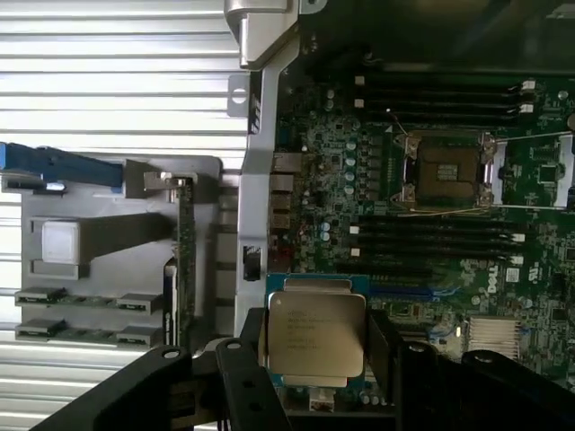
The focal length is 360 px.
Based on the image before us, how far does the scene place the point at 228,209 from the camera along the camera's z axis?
0.369 m

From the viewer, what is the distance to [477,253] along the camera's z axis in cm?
33.6

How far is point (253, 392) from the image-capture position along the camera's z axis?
3.06 inches

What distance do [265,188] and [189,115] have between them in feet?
0.705

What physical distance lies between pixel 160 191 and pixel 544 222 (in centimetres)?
37.8

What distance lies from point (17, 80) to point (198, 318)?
325 mm

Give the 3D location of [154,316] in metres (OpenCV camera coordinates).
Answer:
(-0.138, 0.101, 0.367)

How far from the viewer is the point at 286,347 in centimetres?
13.9

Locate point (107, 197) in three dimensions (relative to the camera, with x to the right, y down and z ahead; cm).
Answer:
(-18.9, -2.3, 37.2)

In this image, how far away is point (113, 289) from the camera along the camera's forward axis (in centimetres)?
37.6

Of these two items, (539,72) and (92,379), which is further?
(92,379)

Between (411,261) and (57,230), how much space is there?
297mm

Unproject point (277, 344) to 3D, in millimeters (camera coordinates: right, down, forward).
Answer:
(-4, 49, 139)

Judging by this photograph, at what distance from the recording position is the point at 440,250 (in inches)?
13.32

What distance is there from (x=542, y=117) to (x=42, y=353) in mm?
572

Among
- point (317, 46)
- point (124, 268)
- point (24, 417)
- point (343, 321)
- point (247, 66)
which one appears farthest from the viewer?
point (24, 417)

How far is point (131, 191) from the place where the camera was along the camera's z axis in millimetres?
343

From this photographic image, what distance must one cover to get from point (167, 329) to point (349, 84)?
0.276m

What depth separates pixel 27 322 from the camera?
37.4 centimetres

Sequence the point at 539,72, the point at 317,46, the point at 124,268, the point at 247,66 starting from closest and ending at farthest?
the point at 247,66
the point at 317,46
the point at 539,72
the point at 124,268

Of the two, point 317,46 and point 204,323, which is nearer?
point 317,46

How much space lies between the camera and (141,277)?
0.372 meters

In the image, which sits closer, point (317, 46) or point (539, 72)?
point (317, 46)
